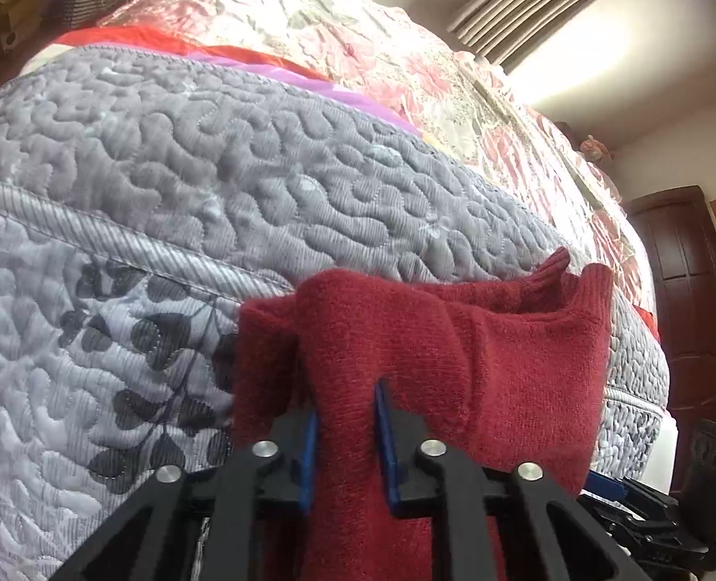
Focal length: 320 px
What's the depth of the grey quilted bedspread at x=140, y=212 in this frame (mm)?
Roughly 128 mm from the viewpoint.
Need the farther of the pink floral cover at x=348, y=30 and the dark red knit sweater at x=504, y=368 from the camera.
It would be the pink floral cover.
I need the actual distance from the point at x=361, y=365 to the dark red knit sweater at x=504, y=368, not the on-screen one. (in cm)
The distance is about 8.1 cm.
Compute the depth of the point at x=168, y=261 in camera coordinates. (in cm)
Close to 13.4 cm.
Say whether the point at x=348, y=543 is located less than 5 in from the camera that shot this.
Yes
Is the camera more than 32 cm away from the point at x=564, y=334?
No
